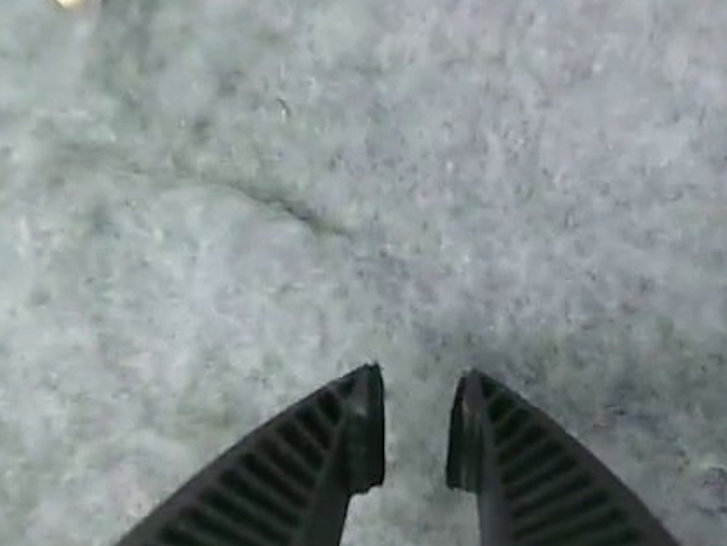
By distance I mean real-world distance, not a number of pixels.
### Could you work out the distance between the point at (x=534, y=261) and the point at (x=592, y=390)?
approx. 2.5 cm

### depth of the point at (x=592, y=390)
approx. 14.1 cm

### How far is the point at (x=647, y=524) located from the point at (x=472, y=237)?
approx. 6.7 cm

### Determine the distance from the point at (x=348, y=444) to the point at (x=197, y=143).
approx. 6.9 cm

